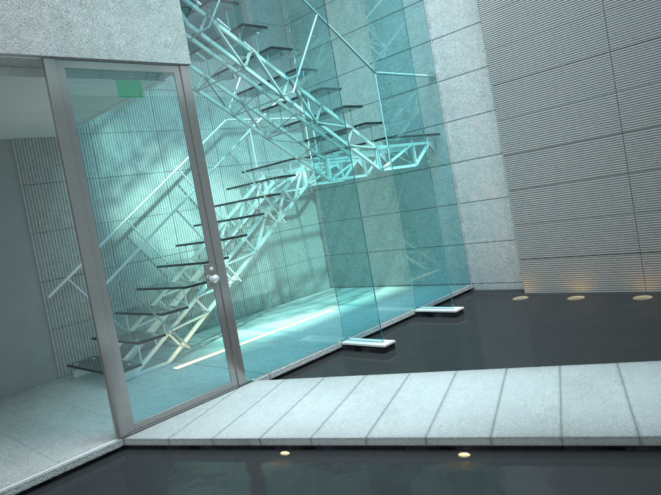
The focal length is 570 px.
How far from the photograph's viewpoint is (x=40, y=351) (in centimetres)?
466

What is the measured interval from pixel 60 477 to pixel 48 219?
2564mm

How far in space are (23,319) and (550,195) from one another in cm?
444

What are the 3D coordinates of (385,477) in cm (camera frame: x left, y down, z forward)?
(-22, 99, 227)

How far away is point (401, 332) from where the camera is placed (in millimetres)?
4488

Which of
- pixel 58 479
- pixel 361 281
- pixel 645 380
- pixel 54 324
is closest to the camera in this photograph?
pixel 645 380

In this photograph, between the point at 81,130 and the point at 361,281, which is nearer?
the point at 81,130

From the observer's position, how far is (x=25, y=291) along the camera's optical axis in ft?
15.1

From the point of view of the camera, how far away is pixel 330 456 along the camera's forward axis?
2538 mm

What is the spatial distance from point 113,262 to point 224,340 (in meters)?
0.87

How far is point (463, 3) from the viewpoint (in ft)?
17.3

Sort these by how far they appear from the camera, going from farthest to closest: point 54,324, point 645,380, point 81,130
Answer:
point 54,324 → point 81,130 → point 645,380

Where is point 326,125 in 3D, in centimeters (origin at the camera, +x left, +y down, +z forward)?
(3, -74, 412)

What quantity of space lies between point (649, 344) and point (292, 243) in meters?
2.30

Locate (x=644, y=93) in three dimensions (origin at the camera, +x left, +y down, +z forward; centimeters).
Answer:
(-232, -99, 422)

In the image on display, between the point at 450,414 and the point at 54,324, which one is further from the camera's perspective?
the point at 54,324

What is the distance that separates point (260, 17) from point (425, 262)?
235 centimetres

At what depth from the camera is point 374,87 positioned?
4.87 meters

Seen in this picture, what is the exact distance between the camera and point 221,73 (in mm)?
3749

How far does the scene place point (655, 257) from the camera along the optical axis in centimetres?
433

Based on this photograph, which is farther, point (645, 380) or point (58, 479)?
point (58, 479)

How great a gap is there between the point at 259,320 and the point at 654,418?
233cm

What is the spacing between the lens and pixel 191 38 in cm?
361
